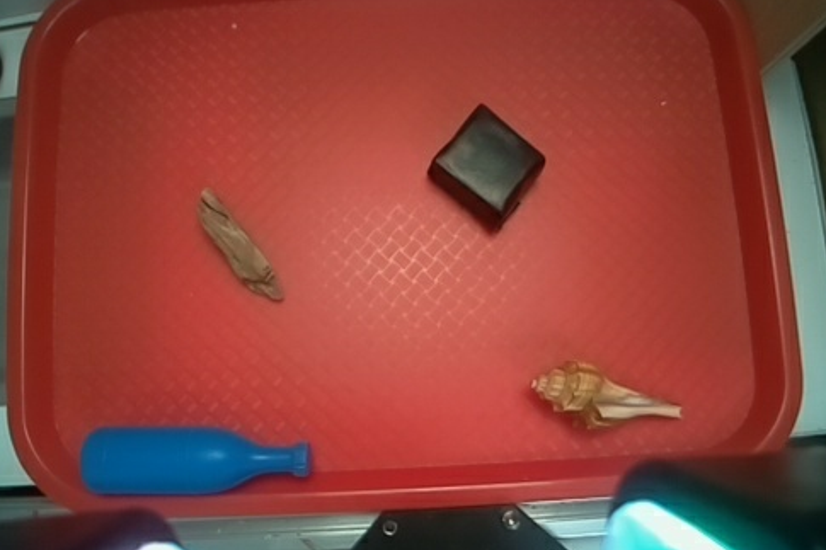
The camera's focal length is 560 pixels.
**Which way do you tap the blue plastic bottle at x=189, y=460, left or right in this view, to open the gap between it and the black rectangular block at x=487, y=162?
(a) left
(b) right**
a

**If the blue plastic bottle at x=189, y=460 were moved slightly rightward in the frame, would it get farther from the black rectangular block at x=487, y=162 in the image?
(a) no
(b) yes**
a

